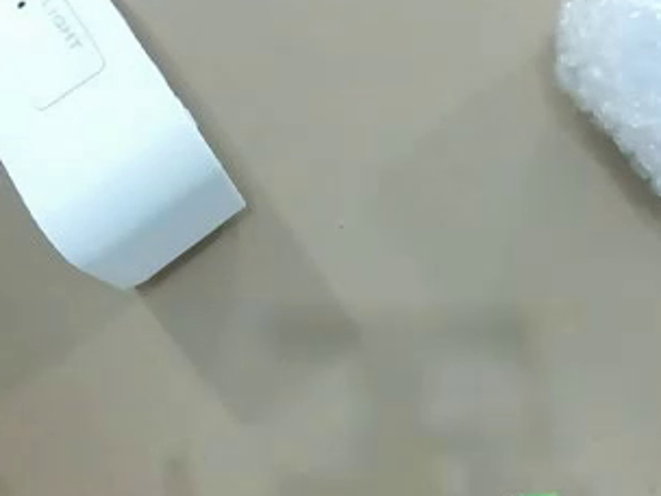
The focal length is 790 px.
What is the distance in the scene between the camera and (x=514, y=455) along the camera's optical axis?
0.774 feet

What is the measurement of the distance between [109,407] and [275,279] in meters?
0.07

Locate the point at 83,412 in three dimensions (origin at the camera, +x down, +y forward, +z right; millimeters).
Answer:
(54, 251, -82)

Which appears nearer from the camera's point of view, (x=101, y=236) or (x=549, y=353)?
(x=101, y=236)

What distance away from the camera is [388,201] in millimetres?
254

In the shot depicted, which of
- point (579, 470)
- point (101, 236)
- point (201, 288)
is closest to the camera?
point (101, 236)

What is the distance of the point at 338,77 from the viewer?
0.862 ft

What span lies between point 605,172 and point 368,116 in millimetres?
80

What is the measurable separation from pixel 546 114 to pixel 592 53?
47 millimetres

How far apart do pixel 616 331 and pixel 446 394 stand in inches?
2.29

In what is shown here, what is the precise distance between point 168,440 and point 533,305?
12.5 cm

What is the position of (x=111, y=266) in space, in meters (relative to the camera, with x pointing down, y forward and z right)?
(0.005, 0.213, -0.060)

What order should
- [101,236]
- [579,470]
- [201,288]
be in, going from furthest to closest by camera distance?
1. [201,288]
2. [579,470]
3. [101,236]

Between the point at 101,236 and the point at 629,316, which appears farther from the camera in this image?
the point at 629,316

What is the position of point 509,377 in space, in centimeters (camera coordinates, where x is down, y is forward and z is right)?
(4.0, 24.0, 5.6)

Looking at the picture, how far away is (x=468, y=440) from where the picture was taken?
238 millimetres

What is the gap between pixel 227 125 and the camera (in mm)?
263

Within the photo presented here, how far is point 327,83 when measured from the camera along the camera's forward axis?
26.3 cm

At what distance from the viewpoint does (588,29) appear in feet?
0.67

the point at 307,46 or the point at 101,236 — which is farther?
the point at 307,46

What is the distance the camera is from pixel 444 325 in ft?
0.80

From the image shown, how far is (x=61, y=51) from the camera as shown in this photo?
0.20m

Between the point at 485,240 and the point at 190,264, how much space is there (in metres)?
0.10
